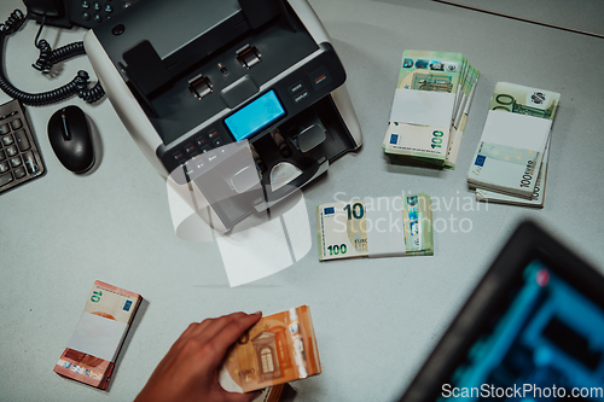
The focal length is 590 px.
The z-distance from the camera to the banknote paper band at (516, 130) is 73.7 centimeters.
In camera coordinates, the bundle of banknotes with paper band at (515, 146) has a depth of 73.2 centimeters.
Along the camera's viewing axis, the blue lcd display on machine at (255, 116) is 64.6 centimeters out.
